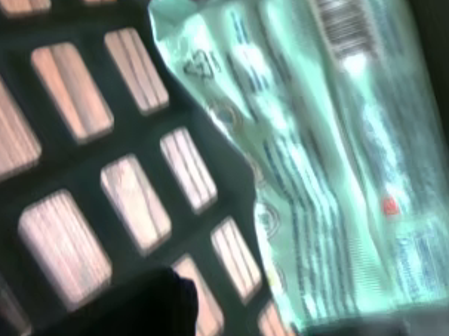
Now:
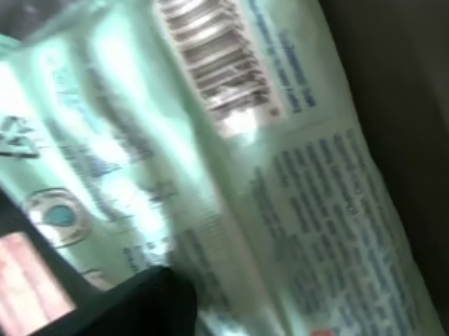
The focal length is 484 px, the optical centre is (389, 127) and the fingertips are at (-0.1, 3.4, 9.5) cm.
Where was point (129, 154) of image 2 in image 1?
[276, 78]
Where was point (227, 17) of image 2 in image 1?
out of view
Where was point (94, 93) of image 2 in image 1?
[260, 38]
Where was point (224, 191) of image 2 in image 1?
[335, 105]
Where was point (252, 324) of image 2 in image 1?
[342, 195]
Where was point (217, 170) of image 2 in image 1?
[332, 91]
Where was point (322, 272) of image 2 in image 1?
[394, 159]
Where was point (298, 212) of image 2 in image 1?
[383, 120]
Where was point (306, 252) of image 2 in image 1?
[385, 146]
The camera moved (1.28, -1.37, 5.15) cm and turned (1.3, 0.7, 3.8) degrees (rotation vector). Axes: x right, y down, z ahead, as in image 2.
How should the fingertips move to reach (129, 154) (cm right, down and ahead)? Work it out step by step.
In image 1: (276, 78)
Lens distortion: small
With the camera's turn undone = (276, 78) rotated by (-1.3, -0.7, -3.8) degrees = (267, 97)
Shift in x = 267 - 129 = 138 px
Pixels from centre = 267 - 389 = -122 px
Depth = (focal length * move right - pixels from centre * move ahead) / shift = (484 * 1.28 - (-122) * 5.15) / 138 = (619.52 - (-628.3)) / 138 = 1247.82 / 138 = 9.0 cm
Right of the camera = (x - centre x) * depth / focal length = (129 - 389) * 9.0 / 484 = -4.8 cm
Down from the camera = (y - centre y) * depth / focal length = (154 - 127) * 9.0 / 484 = 0.5 cm
Offset = (right, down, depth) - fingertips = (-4.8, 0.5, 9.0) - (-0.1, 3.4, 9.5) = (-4.7, -2.9, -0.5) cm
Would the fingertips close on that exact spot? no
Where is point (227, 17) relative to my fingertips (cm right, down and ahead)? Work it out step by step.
In image 1: out of view, so can't triangulate
Depth by eye: about 8.0 cm
Right of the camera = (x - centre x) * depth / focal length = (227 - 389) * 8.0 / 484 = -2.7 cm
Down from the camera = (y - centre y) * depth / focal length = (17 - 127) * 8.0 / 484 = -1.8 cm
Offset = (right, down, depth) - fingertips = (-2.7, -1.8, 8.0) - (-0.1, 3.4, 9.5) = (-2.6, -5.2, -1.5) cm
Would the fingertips close on that exact spot? no
